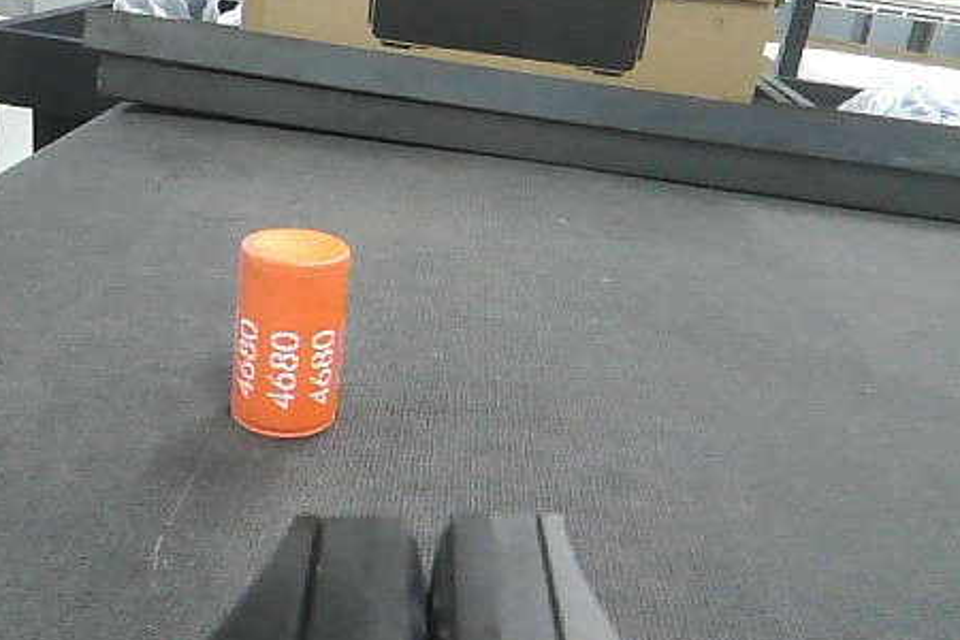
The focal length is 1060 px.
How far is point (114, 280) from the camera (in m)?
0.584
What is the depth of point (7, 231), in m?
0.639
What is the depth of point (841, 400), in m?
0.555
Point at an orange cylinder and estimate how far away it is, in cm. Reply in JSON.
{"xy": [293, 267], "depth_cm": 41.3}
